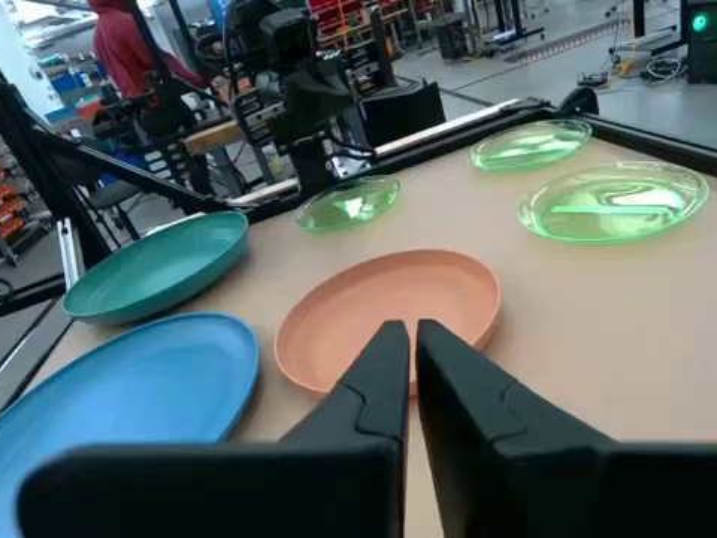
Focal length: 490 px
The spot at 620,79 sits 351.4 centimeters from the camera.
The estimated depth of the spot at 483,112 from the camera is 85.2 centimeters.
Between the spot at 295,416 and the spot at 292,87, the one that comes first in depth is the spot at 295,416.
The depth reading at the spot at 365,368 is 7.9 centimeters.
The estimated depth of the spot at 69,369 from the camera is 46.8 centimeters.
